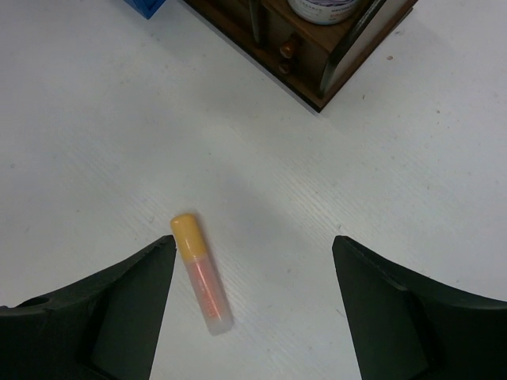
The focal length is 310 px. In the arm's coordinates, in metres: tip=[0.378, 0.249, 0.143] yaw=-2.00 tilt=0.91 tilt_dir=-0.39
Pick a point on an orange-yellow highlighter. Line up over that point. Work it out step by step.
Orange-yellow highlighter: pixel (210, 294)
Spot straight below the gripper: (264, 227)
Offset right in the picture ≈ -0.051 m
Offset up in the picture ≈ -0.062 m
Picture right, in the arm's axes = (cos(yaw), sin(yaw)) = (cos(-2.00), sin(-2.00)) = (-0.416, -0.909)
Picture up, in the arm's axes = (-sin(yaw), cos(yaw)) = (0.909, -0.416)
Move = offset right × picture right + offset up × picture up = -0.051 × (-0.416, -0.909) + (-0.062) × (0.909, -0.416) = (-0.035, 0.072) m
Target = tip + move = (0.378, 0.249) + (-0.035, 0.072) = (0.343, 0.321) m
Length of the move = √((-0.035)² + 0.072²) = 0.080 m
Lined up to begin with (within 0.02 m)? 0.080 ≥ 0.02, so no
